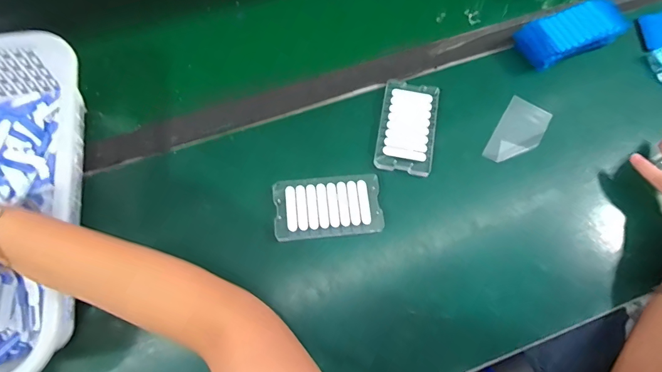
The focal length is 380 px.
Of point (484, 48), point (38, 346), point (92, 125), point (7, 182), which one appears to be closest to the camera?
point (38, 346)

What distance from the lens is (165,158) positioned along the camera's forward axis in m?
0.462

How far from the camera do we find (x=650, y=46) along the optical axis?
52.6 cm

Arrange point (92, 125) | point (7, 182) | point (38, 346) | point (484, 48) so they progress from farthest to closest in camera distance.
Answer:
1. point (484, 48)
2. point (92, 125)
3. point (7, 182)
4. point (38, 346)

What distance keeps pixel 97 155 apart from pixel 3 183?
0.094 meters

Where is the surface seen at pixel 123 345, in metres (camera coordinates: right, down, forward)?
(-0.217, 0.167, 0.398)

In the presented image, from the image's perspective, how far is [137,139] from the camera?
18.39 inches

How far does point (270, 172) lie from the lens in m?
0.473

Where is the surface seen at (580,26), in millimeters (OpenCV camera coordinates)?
(326, -209, 496)

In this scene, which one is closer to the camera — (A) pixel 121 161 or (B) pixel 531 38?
(A) pixel 121 161

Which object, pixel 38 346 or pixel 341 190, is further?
pixel 341 190

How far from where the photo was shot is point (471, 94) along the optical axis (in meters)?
0.515

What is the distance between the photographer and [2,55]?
1.384 ft

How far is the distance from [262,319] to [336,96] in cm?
30.1

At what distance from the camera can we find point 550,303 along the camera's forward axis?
0.412 m

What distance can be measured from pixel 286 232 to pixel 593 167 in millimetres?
378

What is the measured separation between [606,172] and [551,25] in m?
0.206

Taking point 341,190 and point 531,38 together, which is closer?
point 341,190

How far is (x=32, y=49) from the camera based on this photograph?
16.66 inches

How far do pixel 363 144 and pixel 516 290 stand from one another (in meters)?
0.241

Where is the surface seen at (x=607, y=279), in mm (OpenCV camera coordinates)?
(302, 102, 415)

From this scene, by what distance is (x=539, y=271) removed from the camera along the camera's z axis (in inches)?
16.65

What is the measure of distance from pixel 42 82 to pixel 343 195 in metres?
0.389
